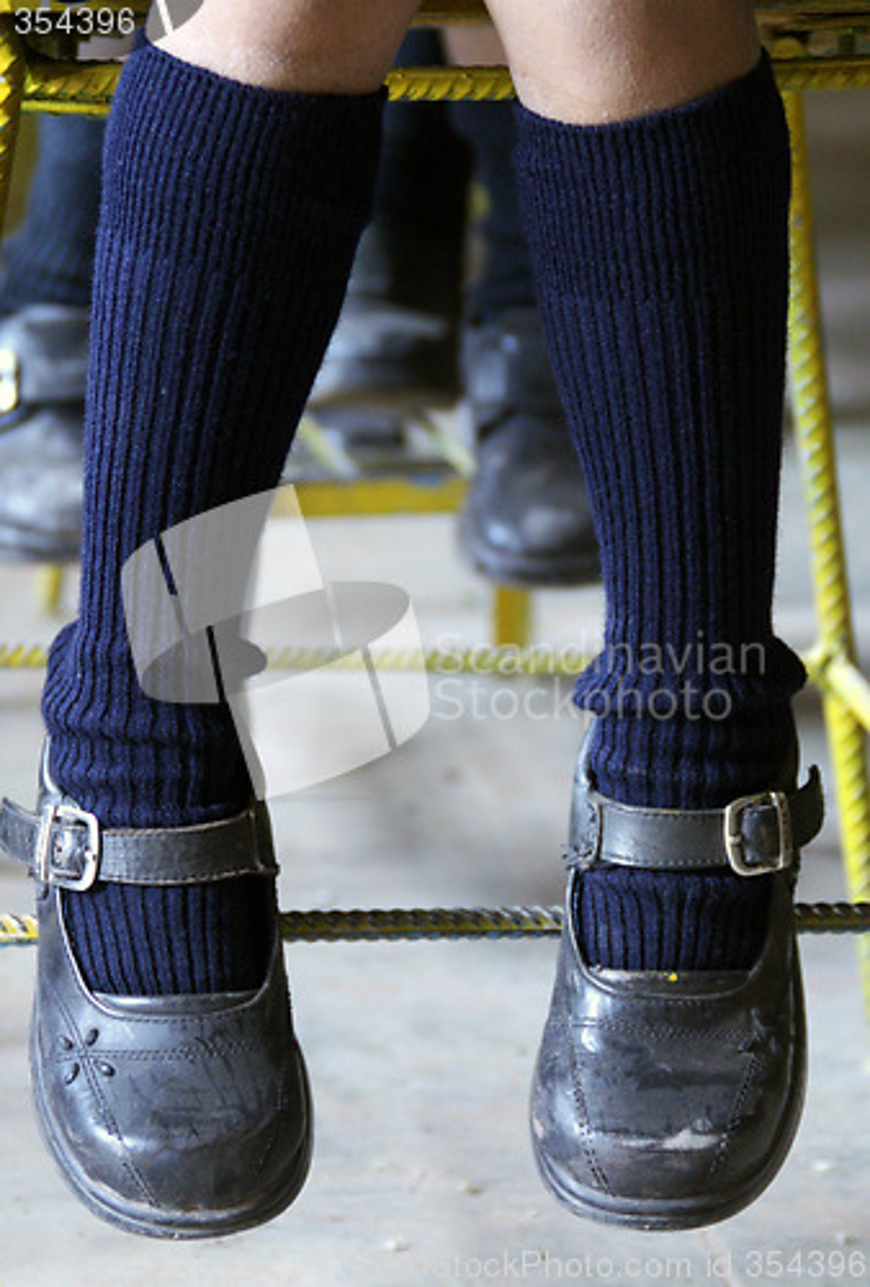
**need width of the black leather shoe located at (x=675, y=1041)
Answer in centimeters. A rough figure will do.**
8

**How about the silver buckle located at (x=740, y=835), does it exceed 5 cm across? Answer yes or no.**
No

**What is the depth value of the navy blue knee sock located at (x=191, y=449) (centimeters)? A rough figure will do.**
71

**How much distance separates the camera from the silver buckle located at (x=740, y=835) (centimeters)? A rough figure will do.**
74

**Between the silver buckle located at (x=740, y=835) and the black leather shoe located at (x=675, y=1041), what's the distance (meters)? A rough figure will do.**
0.07

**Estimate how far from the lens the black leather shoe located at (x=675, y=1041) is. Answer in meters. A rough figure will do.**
0.73

